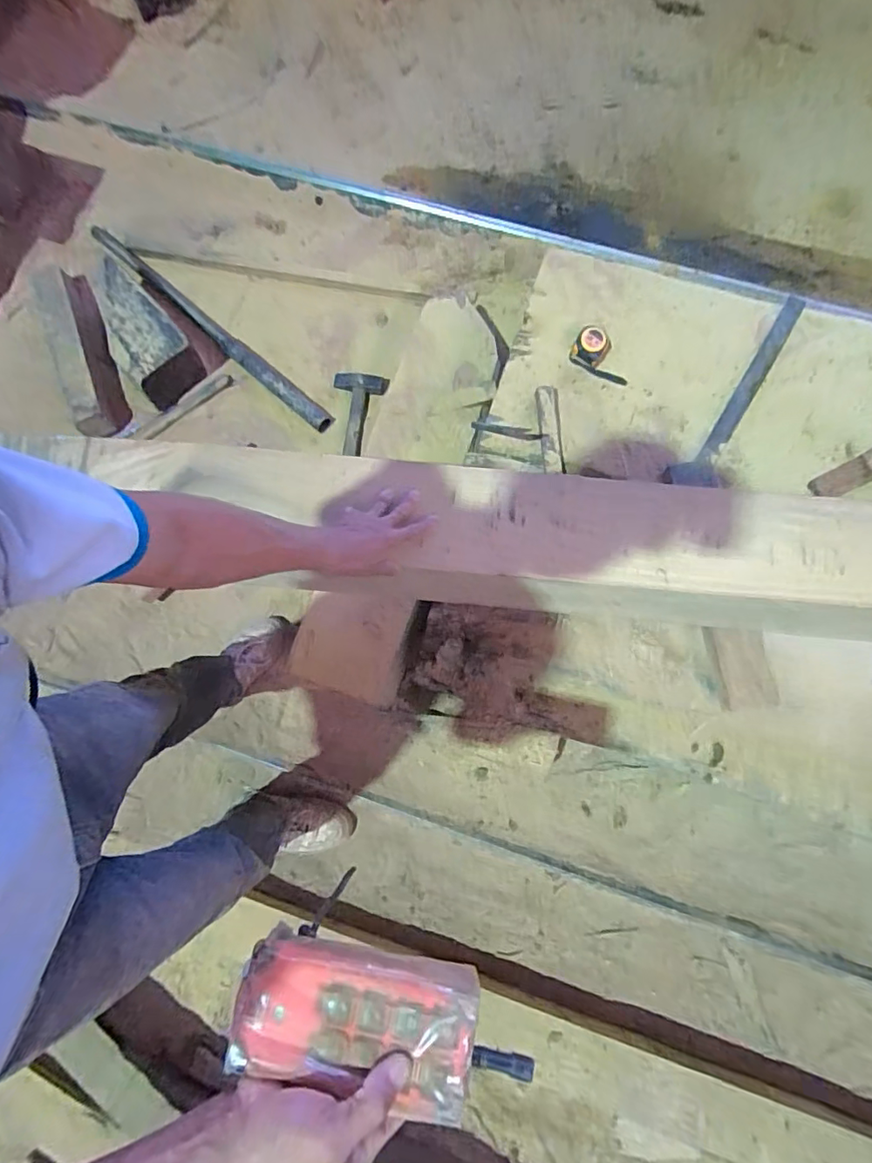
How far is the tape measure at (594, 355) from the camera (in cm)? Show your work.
Edge pixels: (569, 351), (627, 383)
Real span ≈ 13.8 cm
Apparent span = √((627 − 569)² + (383 − 351)²) = 66 px
Focal length ≈ 520 px
Depth = focal length × real span / apparent span = 520 × 13.8 / 66 = 108.7 cm
